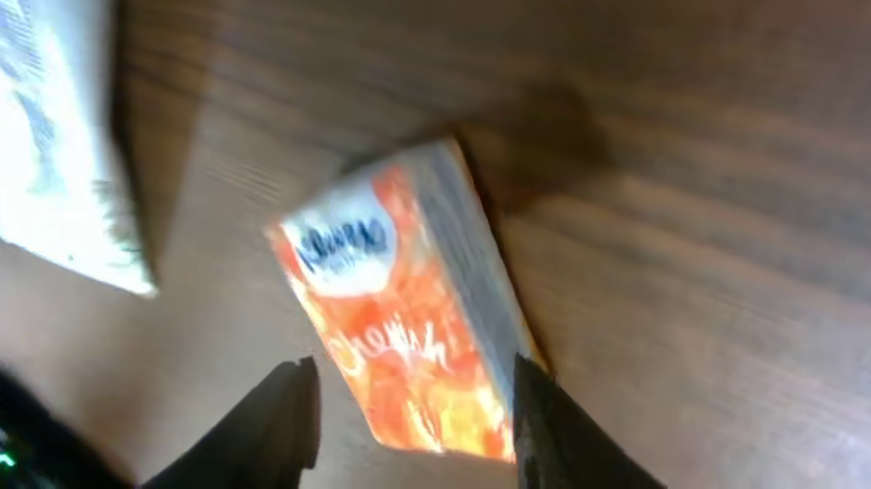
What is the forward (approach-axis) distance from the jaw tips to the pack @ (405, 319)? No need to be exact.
Close to 3 centimeters.
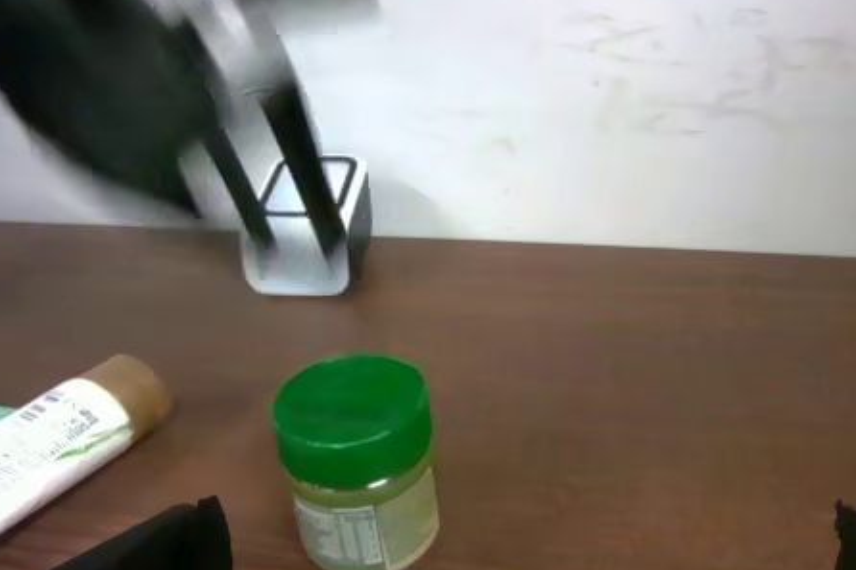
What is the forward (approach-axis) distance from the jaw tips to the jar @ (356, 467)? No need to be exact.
Close to 13 centimeters.
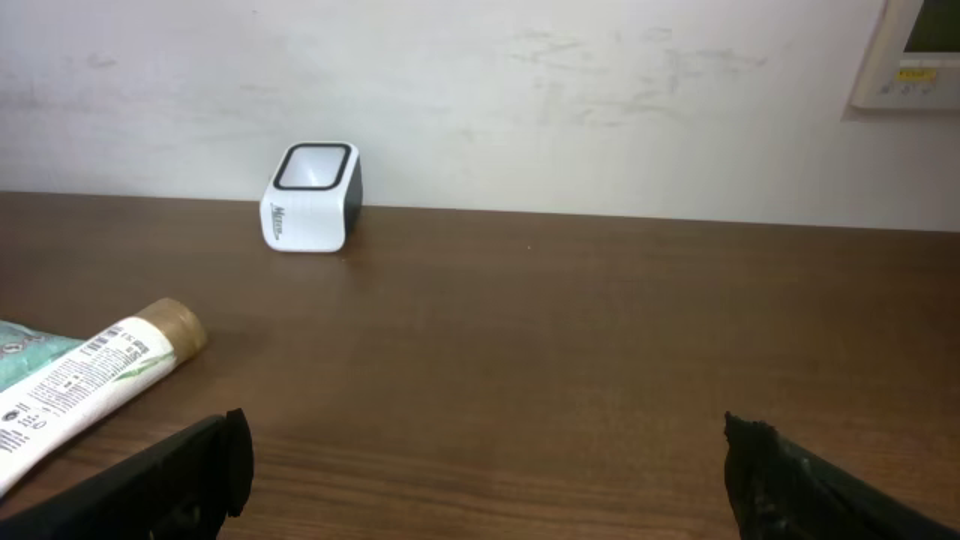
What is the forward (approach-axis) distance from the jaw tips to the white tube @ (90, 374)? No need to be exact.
Close to 18 centimeters.
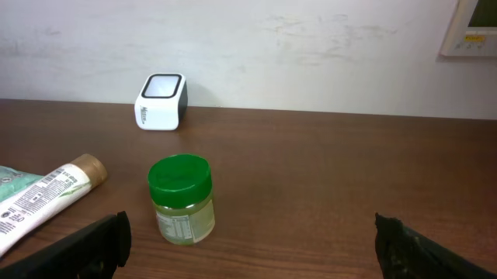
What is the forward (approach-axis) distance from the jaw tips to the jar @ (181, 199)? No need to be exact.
Close to 13 centimeters.
